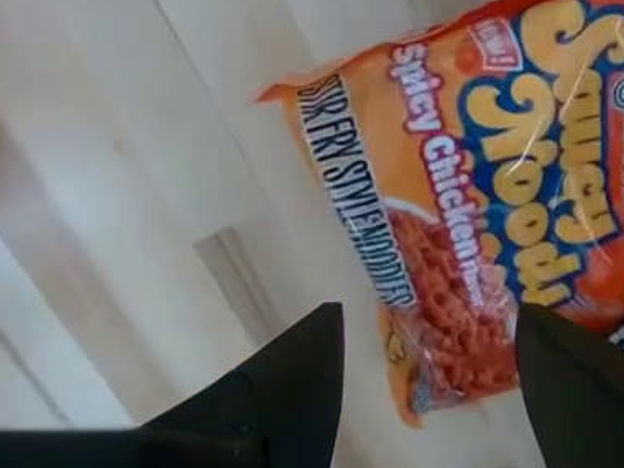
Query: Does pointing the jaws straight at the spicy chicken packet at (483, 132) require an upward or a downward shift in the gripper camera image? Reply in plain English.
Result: Up, toward the spicy chicken packet at (483, 132).
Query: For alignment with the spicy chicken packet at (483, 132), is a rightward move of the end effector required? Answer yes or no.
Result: yes
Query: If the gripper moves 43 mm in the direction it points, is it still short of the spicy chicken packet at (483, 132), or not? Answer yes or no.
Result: yes
